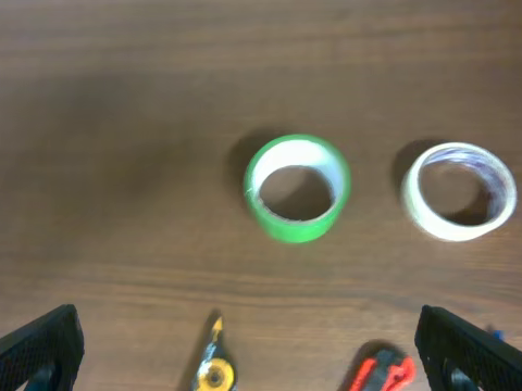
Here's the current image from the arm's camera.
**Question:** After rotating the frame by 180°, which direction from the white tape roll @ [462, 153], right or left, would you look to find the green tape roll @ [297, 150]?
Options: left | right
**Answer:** right

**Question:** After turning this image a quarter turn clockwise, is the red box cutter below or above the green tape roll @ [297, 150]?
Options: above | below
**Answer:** below

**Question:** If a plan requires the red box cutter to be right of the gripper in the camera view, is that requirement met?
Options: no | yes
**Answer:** yes

